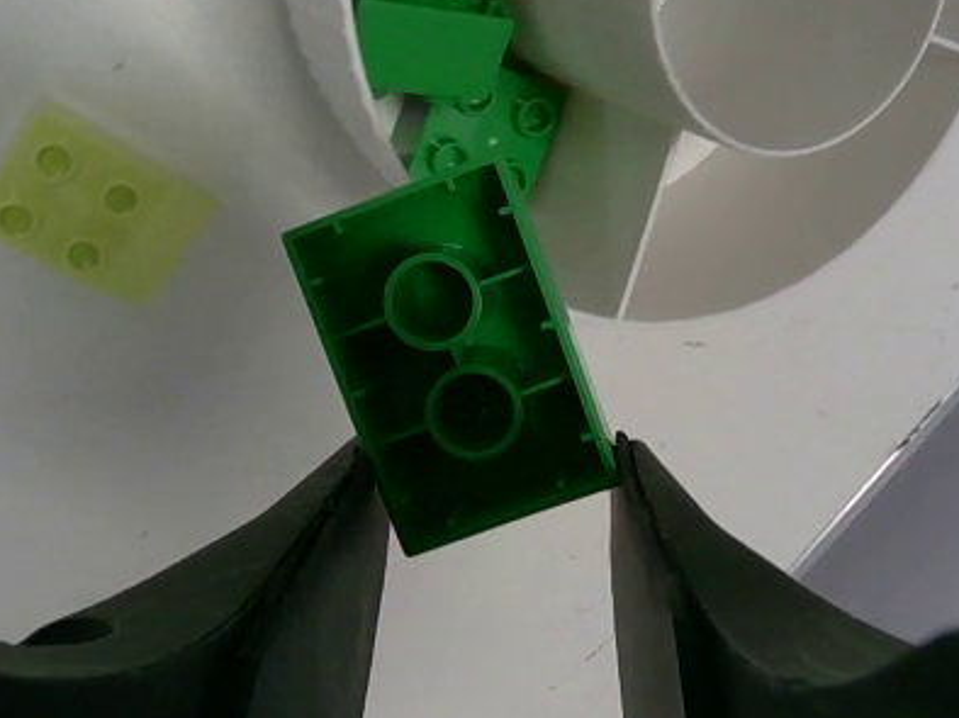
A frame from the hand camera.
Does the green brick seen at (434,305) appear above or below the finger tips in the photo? above
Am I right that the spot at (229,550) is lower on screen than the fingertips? yes
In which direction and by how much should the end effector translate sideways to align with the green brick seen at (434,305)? left by 8 millimetres
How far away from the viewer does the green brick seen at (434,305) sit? 127 millimetres
